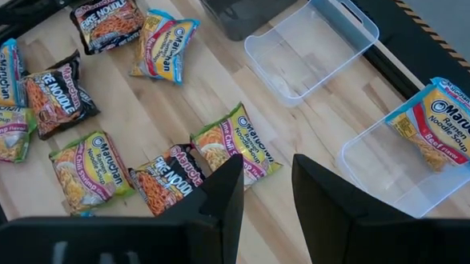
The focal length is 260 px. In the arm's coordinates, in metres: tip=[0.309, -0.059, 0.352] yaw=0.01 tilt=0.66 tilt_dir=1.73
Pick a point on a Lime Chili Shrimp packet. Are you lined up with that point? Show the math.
Lime Chili Shrimp packet: pixel (439, 120)
Going straight down, the gripper lands at: (275, 192)
Gap right in the image ≈ 0.246 m
Gap up in the image ≈ 0.102 m
Image right, in the arm's axes = (cos(yaw), sin(yaw)) = (cos(0.01), sin(0.01)) = (1.000, 0.010)
Image up, in the arm's axes = (-sin(yaw), cos(yaw)) = (-0.010, 1.000)
Move = gap right × image right + gap up × image up = 0.246 × (1.000, 0.010) + 0.102 × (-0.010, 1.000) = (0.245, 0.104) m
Goal = tip + move = (0.309, -0.059) + (0.245, 0.104) = (0.554, 0.045) m
Distance to move = √(0.245² + 0.104²) = 0.266 m
Lined up (within 0.02 m)? 0.266 ≥ 0.02, so no
